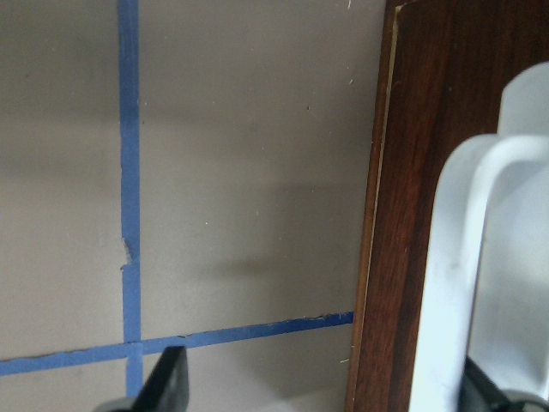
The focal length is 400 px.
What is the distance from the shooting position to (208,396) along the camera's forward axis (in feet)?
0.88

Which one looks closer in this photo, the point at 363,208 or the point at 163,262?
the point at 163,262

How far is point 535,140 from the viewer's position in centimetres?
14.4

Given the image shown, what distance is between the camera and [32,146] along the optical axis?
0.20 m

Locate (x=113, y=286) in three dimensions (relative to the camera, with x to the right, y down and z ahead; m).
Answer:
(-0.096, 0.048, 0.230)

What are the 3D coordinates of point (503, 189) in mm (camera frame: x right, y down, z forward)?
(90, -6, 159)

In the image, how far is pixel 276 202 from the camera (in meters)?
0.26

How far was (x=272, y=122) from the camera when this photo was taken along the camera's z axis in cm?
25.0

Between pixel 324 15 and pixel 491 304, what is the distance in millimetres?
191

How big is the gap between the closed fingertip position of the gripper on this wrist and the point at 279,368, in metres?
0.14

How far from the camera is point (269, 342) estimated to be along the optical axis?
0.28 m

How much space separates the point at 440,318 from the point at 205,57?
18.1 centimetres

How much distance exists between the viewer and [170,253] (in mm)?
240

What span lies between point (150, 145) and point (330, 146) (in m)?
0.12

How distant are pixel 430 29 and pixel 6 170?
243 millimetres

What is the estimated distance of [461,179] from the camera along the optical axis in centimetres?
14.1

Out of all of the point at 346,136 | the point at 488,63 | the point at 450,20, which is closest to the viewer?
the point at 488,63

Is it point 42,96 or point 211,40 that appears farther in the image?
point 211,40

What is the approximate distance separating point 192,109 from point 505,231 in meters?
0.17

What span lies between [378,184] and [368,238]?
39 millimetres

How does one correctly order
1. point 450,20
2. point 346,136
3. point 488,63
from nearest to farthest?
point 488,63, point 450,20, point 346,136

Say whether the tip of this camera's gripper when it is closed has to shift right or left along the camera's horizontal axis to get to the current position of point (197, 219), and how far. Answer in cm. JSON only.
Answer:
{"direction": "left", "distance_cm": 6.1}

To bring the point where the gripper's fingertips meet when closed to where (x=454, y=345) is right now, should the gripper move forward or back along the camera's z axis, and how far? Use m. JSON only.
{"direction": "back", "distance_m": 0.026}

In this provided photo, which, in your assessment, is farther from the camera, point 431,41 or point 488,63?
point 431,41

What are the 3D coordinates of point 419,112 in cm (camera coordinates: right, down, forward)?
(8.4, -5.5, 23.8)

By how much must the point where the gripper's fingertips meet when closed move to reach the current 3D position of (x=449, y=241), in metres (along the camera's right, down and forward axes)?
(0.049, -0.047, -0.020)

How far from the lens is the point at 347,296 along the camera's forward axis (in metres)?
0.30
